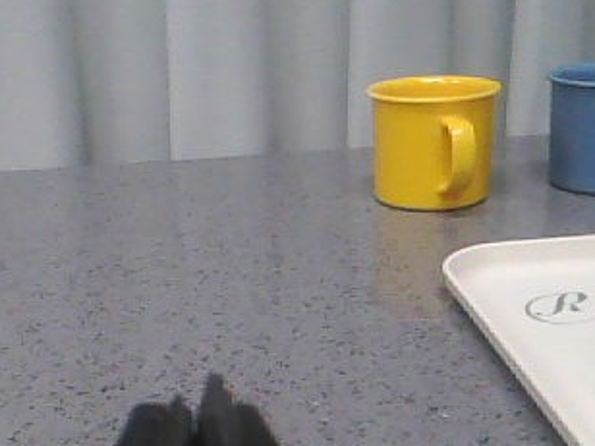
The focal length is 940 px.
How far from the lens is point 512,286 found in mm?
447

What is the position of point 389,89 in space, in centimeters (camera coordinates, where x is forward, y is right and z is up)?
(60.6, 5.7, 8.3)

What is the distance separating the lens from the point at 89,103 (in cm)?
71.3

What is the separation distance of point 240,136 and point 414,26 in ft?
0.496

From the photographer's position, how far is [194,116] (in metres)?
0.716

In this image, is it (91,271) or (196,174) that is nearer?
(91,271)

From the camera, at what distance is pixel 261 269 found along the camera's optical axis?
19.13 inches

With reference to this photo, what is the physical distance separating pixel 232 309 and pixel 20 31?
0.347 m

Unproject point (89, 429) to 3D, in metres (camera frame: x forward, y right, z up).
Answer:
(0.329, -0.073, -0.073)

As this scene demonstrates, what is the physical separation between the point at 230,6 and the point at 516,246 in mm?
324

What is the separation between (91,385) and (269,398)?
0.071m

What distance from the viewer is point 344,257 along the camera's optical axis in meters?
0.498

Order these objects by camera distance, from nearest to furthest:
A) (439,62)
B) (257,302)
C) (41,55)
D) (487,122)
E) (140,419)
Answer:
1. (140,419)
2. (257,302)
3. (487,122)
4. (41,55)
5. (439,62)

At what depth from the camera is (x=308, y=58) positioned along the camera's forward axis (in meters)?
0.725

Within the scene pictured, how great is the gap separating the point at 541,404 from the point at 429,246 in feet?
0.617

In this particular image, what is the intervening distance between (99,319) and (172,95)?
0.315 m

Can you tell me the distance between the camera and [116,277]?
18.89 inches

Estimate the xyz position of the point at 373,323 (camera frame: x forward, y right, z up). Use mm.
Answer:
(415, 33, -44)

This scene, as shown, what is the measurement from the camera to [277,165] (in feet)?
2.297

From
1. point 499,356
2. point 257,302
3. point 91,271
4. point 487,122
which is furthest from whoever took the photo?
point 487,122

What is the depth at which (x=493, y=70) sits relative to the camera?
0.748 meters

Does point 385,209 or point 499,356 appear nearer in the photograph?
point 499,356

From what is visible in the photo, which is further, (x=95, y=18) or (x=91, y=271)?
(x=95, y=18)
